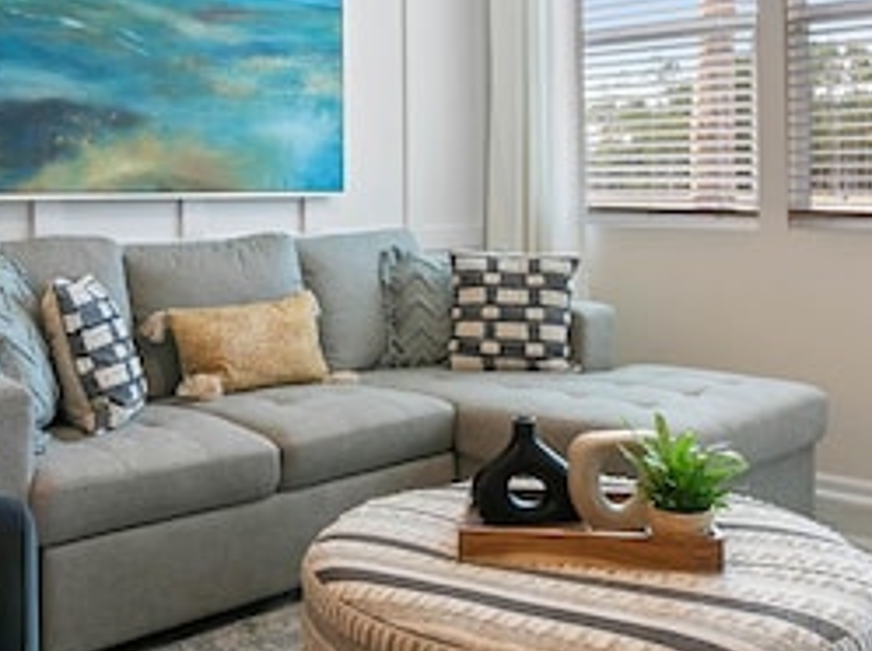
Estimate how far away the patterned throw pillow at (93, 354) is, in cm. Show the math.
Endpoints: (76, 276), (113, 430)
True span ≈ 39.9 cm
Apparent span = √((113 - 76)² + (430 - 276)²) = 158 px
Focal length ≈ 1210 px
Depth = focal length × true span / apparent span = 1210 × 39.9 / 158 = 305.6 cm
